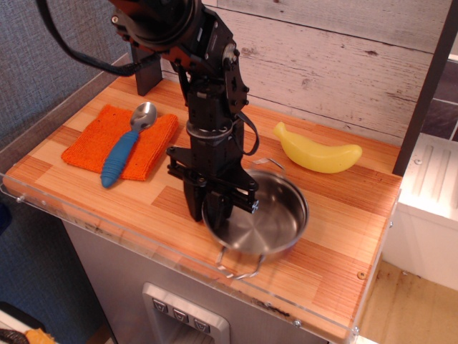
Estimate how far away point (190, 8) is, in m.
0.248
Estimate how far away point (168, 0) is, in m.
0.237
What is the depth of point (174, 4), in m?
0.243
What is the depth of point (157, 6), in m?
0.230
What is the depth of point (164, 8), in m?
0.236
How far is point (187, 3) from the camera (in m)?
0.246
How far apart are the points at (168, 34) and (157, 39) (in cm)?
1.0
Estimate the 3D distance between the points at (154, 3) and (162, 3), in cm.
0.7
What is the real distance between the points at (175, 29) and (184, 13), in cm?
1.0
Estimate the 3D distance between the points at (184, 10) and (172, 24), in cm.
1.0
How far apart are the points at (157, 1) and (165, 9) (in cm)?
0.9
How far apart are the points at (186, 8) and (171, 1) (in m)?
0.010
